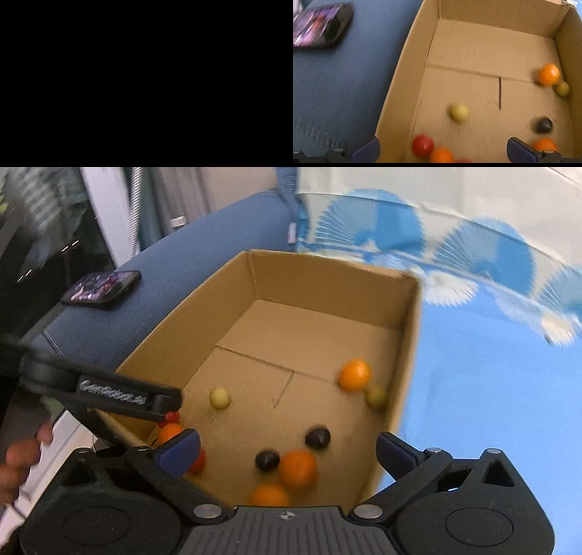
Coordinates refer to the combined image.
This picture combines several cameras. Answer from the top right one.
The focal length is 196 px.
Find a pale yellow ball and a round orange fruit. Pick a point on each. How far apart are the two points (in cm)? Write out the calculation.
Pale yellow ball: at (458, 112), depth ≈ 27.7 cm
Round orange fruit: at (549, 74), depth ≈ 30.6 cm
Gap across the image ≈ 17.3 cm
Depth gap = 30.6 - 27.7 = 2.9 cm
Total distance = sqrt(gap across the image^2 + depth gap^2) = sqrt(17.3^2 + 2.9^2) = 17.5 cm
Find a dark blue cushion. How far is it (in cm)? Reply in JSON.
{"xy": [350, 63], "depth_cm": 21.0}
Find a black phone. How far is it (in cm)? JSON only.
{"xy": [312, 28], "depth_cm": 19.4}
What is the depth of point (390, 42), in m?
0.266
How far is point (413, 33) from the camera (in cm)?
25.1
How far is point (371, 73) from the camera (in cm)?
23.3
